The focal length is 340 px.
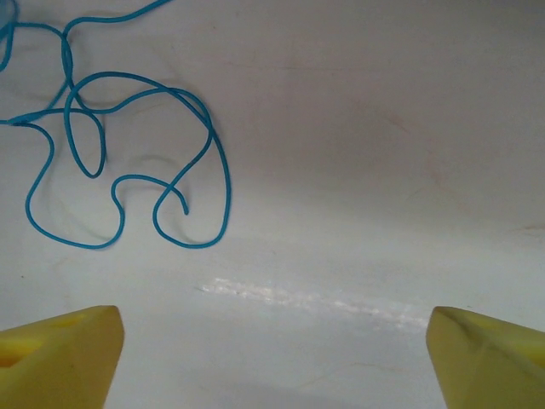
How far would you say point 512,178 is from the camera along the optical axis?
0.120 metres

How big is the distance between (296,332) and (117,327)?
8.7 cm

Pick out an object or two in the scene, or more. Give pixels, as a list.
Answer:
- blue cable (129, 76)

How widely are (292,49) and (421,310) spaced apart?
118 millimetres

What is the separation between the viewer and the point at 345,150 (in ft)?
0.436

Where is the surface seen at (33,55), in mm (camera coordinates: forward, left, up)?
(159, 114, 71)

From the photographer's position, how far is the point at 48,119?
0.165 metres

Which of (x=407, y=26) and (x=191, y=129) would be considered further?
(x=191, y=129)

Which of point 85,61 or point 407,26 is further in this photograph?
point 85,61

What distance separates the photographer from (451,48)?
0.117 metres

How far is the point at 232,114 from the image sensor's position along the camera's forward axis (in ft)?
0.464

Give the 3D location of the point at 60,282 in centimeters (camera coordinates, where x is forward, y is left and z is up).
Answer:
(18.5, 11.7, -4.3)

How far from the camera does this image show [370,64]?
0.407 ft

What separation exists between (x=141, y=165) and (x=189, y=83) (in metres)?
0.045

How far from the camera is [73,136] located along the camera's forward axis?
163 millimetres

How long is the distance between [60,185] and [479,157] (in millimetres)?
192

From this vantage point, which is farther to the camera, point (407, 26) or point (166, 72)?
point (166, 72)

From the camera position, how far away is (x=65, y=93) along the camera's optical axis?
159 millimetres
